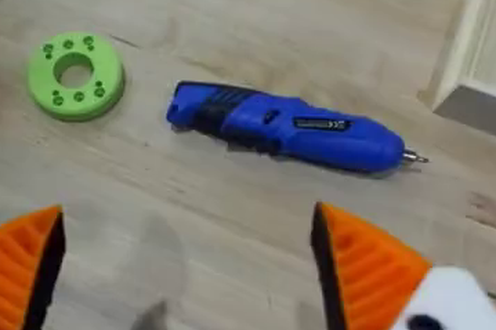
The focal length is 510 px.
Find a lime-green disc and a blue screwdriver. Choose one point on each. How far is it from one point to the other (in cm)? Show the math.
Lime-green disc: pixel (73, 49), depth ≈ 47.8 cm
Blue screwdriver: pixel (272, 124), depth ≈ 42.9 cm
Offset in the image plane ≈ 19.5 cm
Depth offset = 47.8 − 42.9 = 4.9 cm
Total distance = √(offset in the image plane² + depth offset²) = √(19.5² + 4.9²) = 20.1 cm
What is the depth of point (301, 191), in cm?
45.2
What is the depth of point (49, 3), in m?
0.52
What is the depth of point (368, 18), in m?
0.51
